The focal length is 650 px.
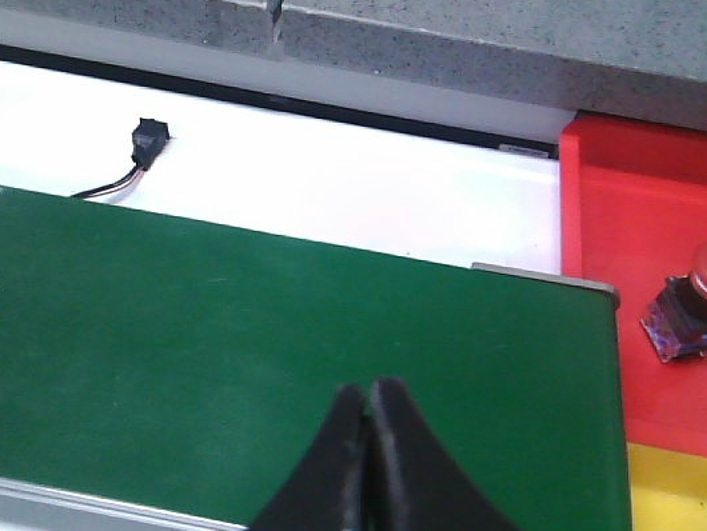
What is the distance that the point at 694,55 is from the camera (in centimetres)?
42.0

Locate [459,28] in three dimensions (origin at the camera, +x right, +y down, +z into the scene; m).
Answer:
(0.070, -0.155, 0.426)

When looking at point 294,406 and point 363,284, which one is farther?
point 363,284

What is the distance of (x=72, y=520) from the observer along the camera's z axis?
299mm

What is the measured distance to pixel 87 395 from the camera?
28.9cm

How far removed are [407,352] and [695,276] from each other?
0.16 meters

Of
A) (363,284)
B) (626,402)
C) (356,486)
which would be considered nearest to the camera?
(356,486)

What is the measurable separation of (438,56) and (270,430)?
27.5 centimetres

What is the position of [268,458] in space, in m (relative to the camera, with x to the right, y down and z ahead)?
(-0.035, 0.080, 0.275)

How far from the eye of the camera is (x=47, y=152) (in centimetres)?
46.4

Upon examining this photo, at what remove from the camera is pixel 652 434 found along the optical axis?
32.4 centimetres

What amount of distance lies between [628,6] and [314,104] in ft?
0.78

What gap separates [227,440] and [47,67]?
1.255ft

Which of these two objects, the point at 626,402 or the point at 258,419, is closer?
the point at 258,419

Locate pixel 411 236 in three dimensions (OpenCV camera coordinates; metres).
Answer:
(0.039, -0.019, 0.436)

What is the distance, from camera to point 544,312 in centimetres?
32.2

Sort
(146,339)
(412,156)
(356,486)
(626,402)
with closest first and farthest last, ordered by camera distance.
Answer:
(356,486) → (146,339) → (626,402) → (412,156)

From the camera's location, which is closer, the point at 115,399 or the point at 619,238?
the point at 115,399

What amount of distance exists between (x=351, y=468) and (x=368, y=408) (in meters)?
0.02

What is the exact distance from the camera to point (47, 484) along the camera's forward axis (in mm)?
266

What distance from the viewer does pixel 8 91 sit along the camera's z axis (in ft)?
1.64

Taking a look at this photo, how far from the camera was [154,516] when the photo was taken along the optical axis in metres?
0.26

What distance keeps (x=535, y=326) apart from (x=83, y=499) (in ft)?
0.69
